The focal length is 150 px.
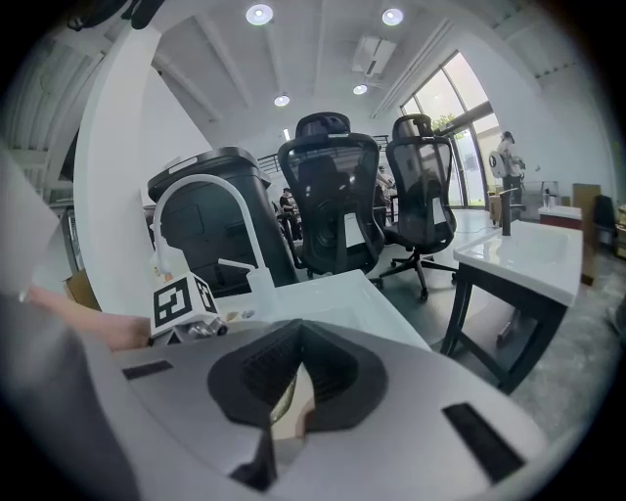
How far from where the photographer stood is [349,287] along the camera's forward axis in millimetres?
362

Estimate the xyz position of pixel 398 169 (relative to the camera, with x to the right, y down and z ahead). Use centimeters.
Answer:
(51.6, -45.2, 69.8)

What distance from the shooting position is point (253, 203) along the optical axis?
1.865ft

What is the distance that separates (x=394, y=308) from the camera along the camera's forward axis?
0.750 ft

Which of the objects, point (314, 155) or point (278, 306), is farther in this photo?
point (314, 155)

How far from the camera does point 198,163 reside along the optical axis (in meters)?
0.417

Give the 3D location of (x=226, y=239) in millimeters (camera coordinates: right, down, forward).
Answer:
(-314, -41, 534)

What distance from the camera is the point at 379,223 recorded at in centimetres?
86.4

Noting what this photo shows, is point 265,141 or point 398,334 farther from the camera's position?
point 265,141

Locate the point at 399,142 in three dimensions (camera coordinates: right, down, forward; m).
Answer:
(0.513, -0.597, 0.636)

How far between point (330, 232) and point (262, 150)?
191.62 inches

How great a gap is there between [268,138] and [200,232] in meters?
4.923

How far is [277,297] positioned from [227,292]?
34.1 cm

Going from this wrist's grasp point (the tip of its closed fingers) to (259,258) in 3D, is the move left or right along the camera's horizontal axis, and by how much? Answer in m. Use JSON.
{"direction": "left", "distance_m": 0.100}

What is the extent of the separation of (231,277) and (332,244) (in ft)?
1.618

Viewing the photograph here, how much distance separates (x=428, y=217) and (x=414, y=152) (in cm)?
39.4

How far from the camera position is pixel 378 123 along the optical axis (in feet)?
12.664

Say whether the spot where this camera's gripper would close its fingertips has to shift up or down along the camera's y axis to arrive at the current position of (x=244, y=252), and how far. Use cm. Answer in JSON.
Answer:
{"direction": "up", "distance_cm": 4.1}

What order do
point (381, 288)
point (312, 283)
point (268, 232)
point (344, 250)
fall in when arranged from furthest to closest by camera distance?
point (381, 288) → point (344, 250) → point (268, 232) → point (312, 283)

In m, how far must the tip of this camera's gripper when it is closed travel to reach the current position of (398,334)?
0.177

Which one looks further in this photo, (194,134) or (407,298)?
(194,134)

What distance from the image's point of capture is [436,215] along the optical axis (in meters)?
0.717

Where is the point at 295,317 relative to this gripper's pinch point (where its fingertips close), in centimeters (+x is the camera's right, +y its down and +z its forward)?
(-1.9, 10.0, 21.1)

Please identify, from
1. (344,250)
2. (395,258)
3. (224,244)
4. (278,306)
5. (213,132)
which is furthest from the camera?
(213,132)

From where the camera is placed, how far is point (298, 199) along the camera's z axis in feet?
2.131

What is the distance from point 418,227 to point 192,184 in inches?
46.48

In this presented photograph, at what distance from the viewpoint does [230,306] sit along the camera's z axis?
1.309ft
